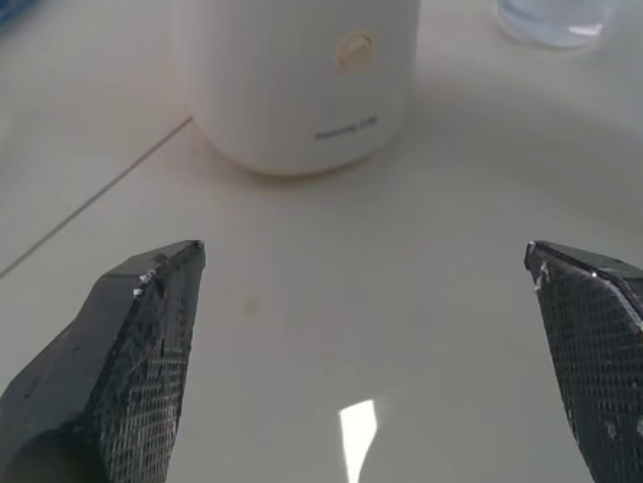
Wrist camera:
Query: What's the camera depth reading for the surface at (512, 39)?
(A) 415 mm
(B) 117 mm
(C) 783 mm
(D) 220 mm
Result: A
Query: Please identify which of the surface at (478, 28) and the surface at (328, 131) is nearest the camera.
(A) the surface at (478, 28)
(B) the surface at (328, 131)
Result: B
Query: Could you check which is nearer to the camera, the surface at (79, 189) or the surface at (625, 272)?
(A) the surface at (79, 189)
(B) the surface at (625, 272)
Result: B
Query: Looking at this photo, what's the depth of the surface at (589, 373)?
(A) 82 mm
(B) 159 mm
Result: A
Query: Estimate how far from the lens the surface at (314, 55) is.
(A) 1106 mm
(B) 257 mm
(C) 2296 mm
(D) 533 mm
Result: B
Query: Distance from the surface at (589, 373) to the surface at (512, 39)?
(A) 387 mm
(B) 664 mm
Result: A
